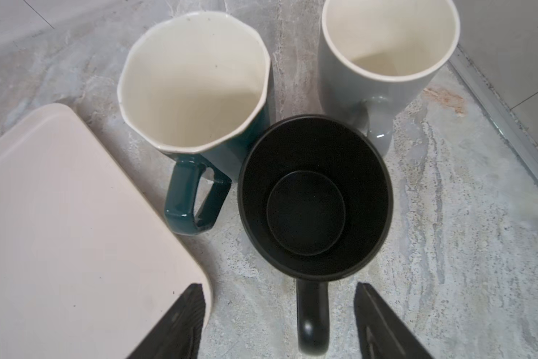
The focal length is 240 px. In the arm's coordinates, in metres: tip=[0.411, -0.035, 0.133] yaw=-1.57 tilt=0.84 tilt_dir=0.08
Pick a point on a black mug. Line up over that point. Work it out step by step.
Black mug: at (314, 199)
Where the gripper would land: (287, 277)
Error right in the picture ≈ 0.025 m
Error up in the picture ≈ 0.057 m
Picture right, in the arm's axes = (cos(yaw), sin(yaw)) = (cos(-1.57), sin(-1.57)) = (0.001, -1.000)
Picture up, in the arm's axes = (-sin(yaw), cos(yaw)) = (1.000, 0.001)
Move = error right × picture right + error up × picture up = 0.025 × (0.001, -1.000) + 0.057 × (1.000, 0.001) = (0.057, -0.025) m
Goal = tip + move = (0.411, -0.035) + (0.057, -0.025) = (0.468, -0.060) m
Distance to move = √(0.057² + (-0.025)²) = 0.062 m
Already lined up (within 0.02 m)? 0.062 ≥ 0.02, so no
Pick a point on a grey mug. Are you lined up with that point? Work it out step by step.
Grey mug: at (390, 26)
Where the gripper would land: (287, 277)
Error right in the picture ≈ 0.084 m
Error up in the picture ≈ 0.165 m
Picture right, in the arm's axes = (cos(yaw), sin(yaw)) = (cos(-1.57), sin(-1.57)) = (0.001, -1.000)
Picture up, in the arm's axes = (-sin(yaw), cos(yaw)) = (1.000, 0.001)
Move = error right × picture right + error up × picture up = 0.084 × (0.001, -1.000) + 0.165 × (1.000, 0.001) = (0.165, -0.084) m
Goal = tip + move = (0.411, -0.035) + (0.165, -0.084) = (0.576, -0.119) m
Distance to move = √(0.165² + (-0.084)²) = 0.185 m
Lined up (within 0.02 m)? 0.185 ≥ 0.02, so no
